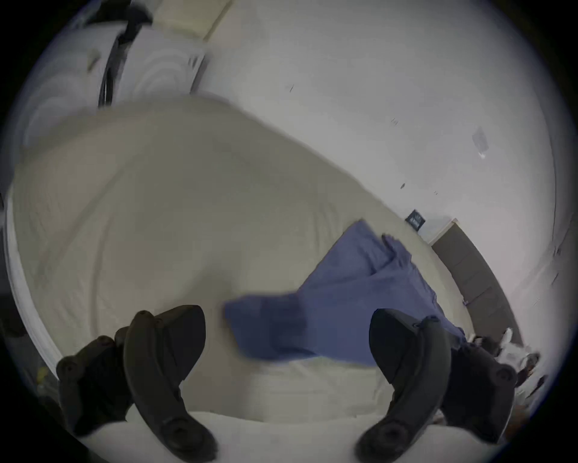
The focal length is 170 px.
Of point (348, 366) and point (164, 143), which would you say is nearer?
point (348, 366)

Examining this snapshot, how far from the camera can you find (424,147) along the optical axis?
0.810 m

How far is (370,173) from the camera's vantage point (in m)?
1.018

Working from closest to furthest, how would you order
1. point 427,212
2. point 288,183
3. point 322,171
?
point 288,183
point 322,171
point 427,212

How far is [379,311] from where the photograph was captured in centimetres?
8.2

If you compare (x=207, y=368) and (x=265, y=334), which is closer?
(x=207, y=368)

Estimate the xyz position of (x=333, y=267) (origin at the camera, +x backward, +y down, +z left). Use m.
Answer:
(-0.295, 0.063, -0.079)

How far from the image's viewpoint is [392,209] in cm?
112.7

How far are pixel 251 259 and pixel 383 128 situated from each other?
110.7 cm

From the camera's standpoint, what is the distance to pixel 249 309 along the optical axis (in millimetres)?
179

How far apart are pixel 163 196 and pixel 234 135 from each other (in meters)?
0.392

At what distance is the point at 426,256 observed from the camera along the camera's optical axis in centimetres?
77.8

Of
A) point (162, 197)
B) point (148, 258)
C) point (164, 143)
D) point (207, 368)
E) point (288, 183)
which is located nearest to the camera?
point (207, 368)

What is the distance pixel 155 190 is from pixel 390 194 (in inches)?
50.65

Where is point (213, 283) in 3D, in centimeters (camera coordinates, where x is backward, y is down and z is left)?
(-17.9, 5.9, 8.8)

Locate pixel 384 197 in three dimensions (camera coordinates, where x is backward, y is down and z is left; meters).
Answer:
(-1.091, -0.249, -0.682)

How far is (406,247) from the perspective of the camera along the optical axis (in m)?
0.654

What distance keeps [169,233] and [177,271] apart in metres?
0.055

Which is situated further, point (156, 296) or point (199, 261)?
point (199, 261)

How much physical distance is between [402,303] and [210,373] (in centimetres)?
39.6

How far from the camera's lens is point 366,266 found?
0.346 meters

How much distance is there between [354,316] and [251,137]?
24.84 inches

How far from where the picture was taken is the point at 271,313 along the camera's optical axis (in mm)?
187
